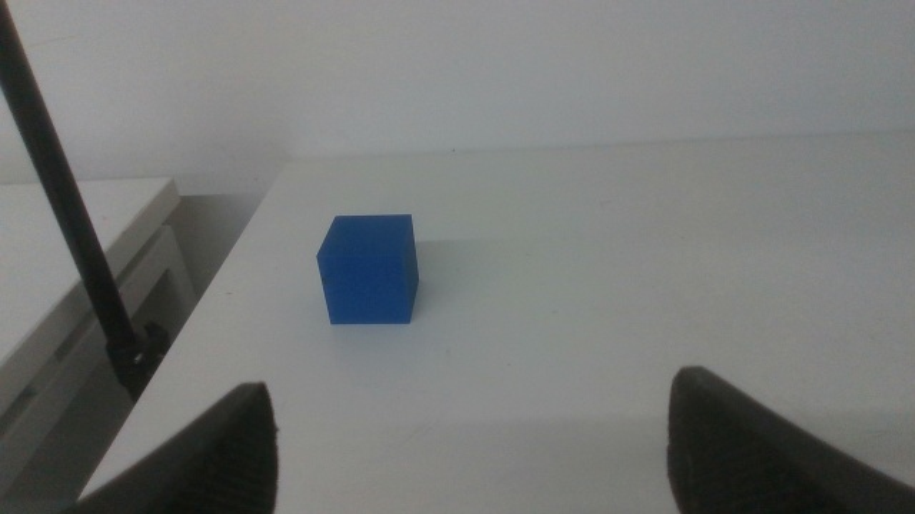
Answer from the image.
1. How far is the thin black rod near (65,200) beyond where the jaws currently end, along the gripper axis (mm)?
That'd be 296 mm.
2. What side-to-side motion aligns the claw with the thin black rod near (65,200) (mm)?
Should be 251 mm left.
